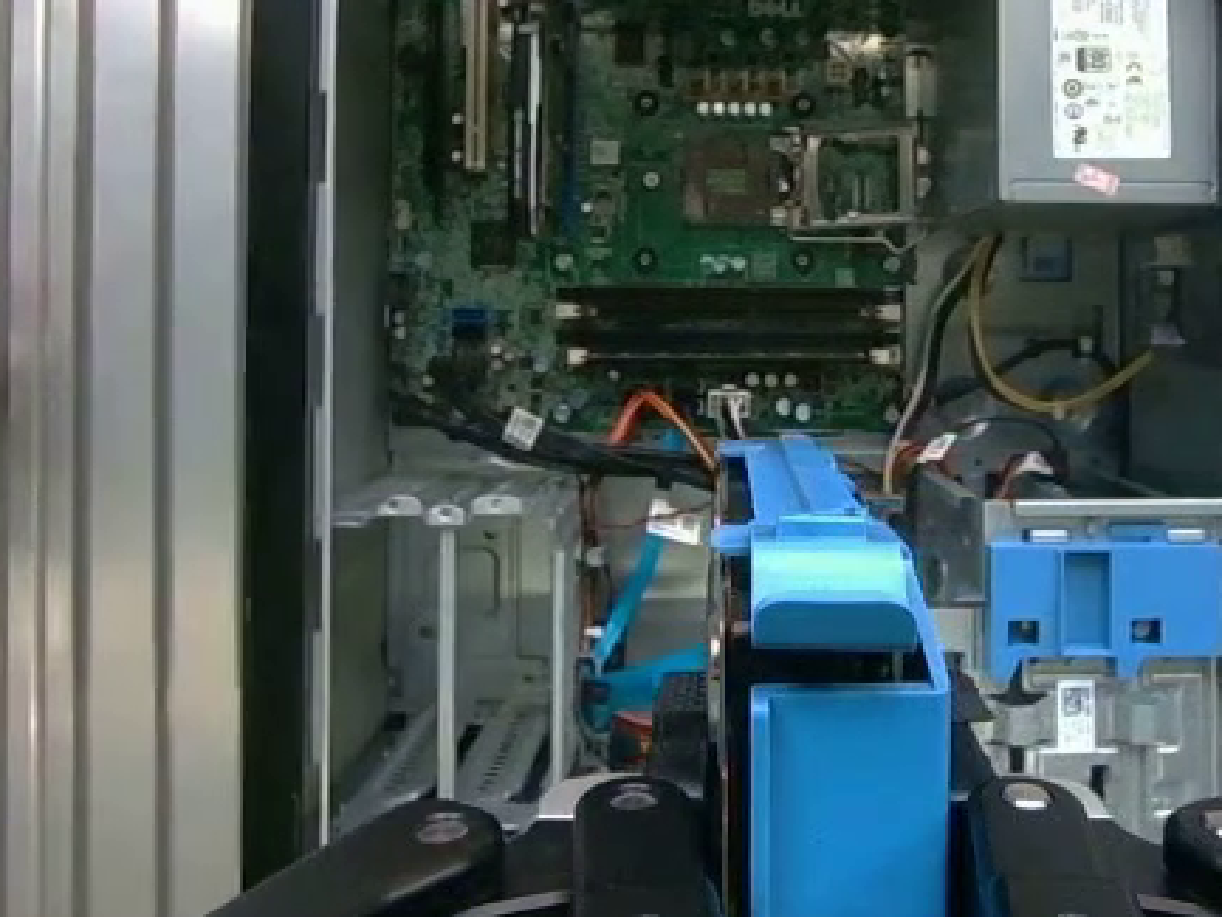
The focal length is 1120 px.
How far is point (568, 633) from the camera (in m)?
0.426
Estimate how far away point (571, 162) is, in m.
0.529
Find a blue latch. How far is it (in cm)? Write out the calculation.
Position in the image: (1133, 599)
Edges: (1103, 541), (1106, 660)
Size in pixels = √((1106 − 1103)² + (660 − 541)²) = 119 px
Real size ≈ 4.1 cm
Distance from the camera = focal length × real size / size in pixels = 1120 × 4.1 / 119 = 38.6 cm
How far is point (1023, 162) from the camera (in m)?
0.397
